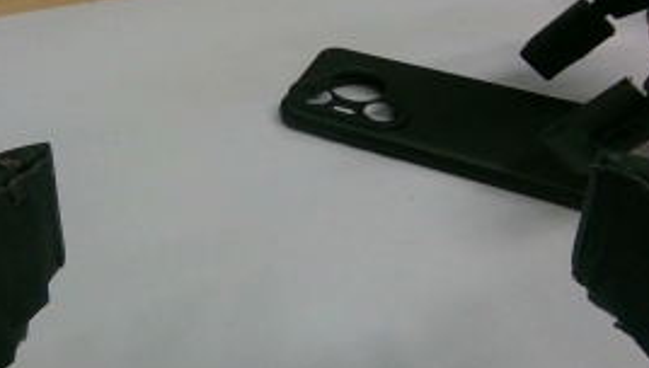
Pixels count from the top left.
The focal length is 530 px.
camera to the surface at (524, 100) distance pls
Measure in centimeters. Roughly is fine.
29 cm
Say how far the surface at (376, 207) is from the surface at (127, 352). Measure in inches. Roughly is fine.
5 in
